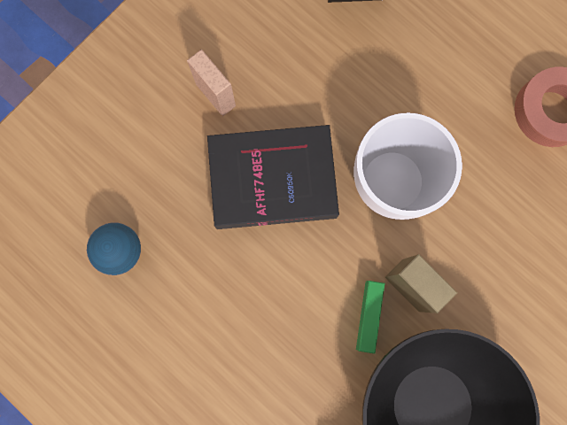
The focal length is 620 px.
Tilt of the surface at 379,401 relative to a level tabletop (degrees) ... 49
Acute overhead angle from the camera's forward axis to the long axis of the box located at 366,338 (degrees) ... 5
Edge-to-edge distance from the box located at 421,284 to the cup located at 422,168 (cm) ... 2.6
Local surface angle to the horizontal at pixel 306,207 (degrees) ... 0
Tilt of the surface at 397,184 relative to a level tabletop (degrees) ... 0
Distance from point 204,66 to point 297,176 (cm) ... 10.7
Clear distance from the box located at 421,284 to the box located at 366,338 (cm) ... 0.6
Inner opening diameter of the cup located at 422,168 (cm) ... 6.6
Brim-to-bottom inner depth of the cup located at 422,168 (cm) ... 6.4
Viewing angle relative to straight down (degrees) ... 8
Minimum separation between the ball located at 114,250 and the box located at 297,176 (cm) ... 5.8
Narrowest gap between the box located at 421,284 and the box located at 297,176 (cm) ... 5.9
